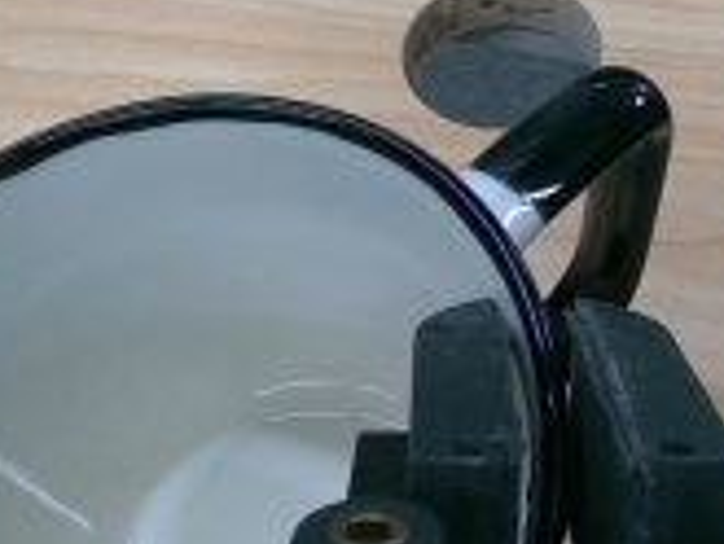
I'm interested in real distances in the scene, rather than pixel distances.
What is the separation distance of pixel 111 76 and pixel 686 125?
14.5 cm

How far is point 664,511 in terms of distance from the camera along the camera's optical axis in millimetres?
71

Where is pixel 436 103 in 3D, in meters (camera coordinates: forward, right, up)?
(0.236, 0.019, 0.041)

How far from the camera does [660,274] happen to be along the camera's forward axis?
0.20m

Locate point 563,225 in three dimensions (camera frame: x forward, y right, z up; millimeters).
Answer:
(210, 45, 10)

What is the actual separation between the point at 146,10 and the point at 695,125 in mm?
147

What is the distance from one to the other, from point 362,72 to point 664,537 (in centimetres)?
18.8

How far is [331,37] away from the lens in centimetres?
25.0

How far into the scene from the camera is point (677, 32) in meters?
0.23

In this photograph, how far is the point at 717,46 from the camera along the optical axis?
0.23 m

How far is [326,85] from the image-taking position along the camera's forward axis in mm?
243

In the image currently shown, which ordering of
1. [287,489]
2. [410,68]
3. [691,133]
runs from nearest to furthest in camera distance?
[287,489], [691,133], [410,68]

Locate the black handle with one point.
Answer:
(590, 177)

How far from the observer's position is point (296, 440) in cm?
15.1

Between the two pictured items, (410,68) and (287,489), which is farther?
(410,68)

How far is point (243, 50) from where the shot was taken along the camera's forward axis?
253 millimetres

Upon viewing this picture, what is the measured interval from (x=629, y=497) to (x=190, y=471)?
0.307 ft
